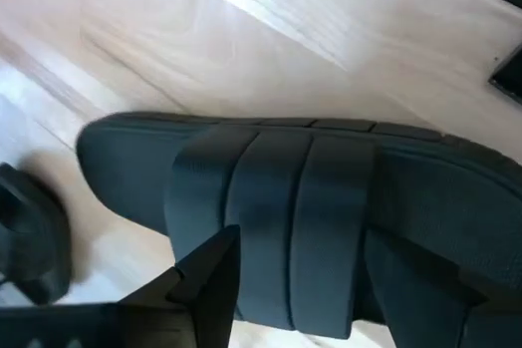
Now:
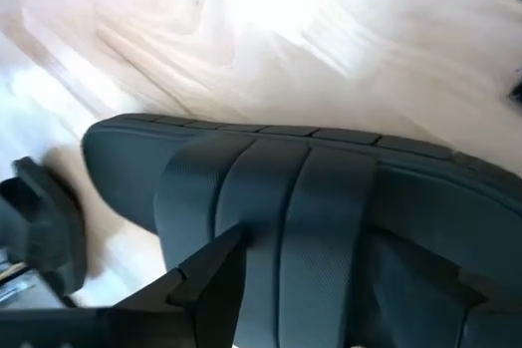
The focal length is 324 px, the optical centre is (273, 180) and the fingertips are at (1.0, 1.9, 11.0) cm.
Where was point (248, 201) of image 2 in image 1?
[257, 193]
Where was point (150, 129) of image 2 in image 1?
[149, 126]
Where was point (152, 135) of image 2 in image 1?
[152, 132]
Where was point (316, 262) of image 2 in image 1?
[322, 248]
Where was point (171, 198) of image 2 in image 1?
[181, 195]
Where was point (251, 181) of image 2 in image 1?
[259, 174]
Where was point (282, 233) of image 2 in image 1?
[292, 224]
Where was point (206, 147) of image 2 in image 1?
[211, 141]
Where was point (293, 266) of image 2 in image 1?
[302, 252]
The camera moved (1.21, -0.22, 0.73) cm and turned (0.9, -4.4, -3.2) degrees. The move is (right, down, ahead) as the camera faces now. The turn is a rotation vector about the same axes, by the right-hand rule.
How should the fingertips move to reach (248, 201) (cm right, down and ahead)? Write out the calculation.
Same point in image 1: (257, 193)
Lens distortion: small
Corrected for the turn = (257, 193) rotated by (-0.9, 4.4, 3.2) degrees = (281, 198)
Disparity in x = 281 − 248 = 33 px
Pixels from centre = 281 − 273 = 8 px
Depth = (focal length × move right − pixels from centre × move ahead) ÷ disparity = (324 × 1.21 − 8 × 0.73) ÷ 33 = (392.04 − 5.84) ÷ 33 = 386.2 ÷ 33 = 11.7 cm
Right of the camera = (x − centre x) × depth ÷ focal length = (248 − 273) × 11.7 ÷ 324 = -0.9 cm
Down from the camera = (y − centre y) × depth ÷ focal length = (201 − 180) × 11.7 ÷ 324 = 0.8 cm
From the fingertips = (right, down, depth) − fingertips = (-0.9, 0.8, 11.7) − (1.0, 1.9, 11.0) = (-1.9, -1.1, 0.7) cm
Would the fingertips close on that exact spot? maybe
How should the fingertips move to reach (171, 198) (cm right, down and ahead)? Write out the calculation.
Same point in image 1: (181, 195)
Lens distortion: small
Corrected for the turn = (181, 195) rotated by (-0.9, 4.4, 3.2) degrees = (206, 195)
Disparity in x = 206 − 171 = 35 px
Pixels from centre = 206 − 273 = -67 px
Depth = (focal length × move right − pixels from centre × move ahead) ÷ disparity = (324 × 1.21 − (-67) × 0.73) ÷ 35 = (392.04 − (-48.91)) ÷ 35 = 440.95 ÷ 35 = 12.6 cm
Right of the camera = (x − centre x) × depth ÷ focal length = (171 − 273) × 12.6 ÷ 324 = -4.0 cm
Down from the camera = (y − centre y) × depth ÷ focal length = (198 − 180) × 12.6 ÷ 324 = 0.7 cm
From the fingertips = (right, down, depth) − fingertips = (-4.0, 0.7, 12.6) − (1.0, 1.9, 11.0) = (-5.0, -1.2, 1.6) cm
Would the fingertips close on that exact spot? no
